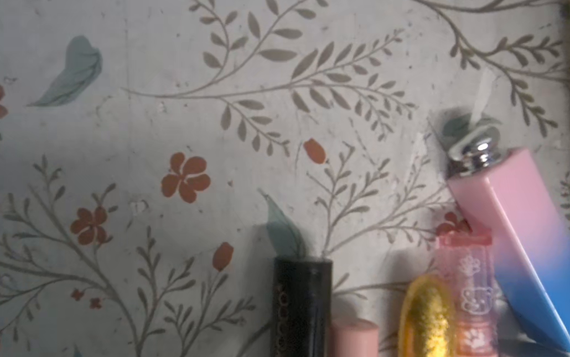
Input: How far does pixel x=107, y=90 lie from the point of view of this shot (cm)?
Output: 12.2 centimetres
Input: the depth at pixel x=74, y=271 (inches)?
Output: 4.5 inches
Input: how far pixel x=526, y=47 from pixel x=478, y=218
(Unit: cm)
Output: 6.7 centimetres
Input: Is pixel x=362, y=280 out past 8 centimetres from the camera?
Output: yes
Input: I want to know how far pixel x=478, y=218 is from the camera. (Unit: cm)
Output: 14.6 centimetres
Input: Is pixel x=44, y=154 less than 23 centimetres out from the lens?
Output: yes
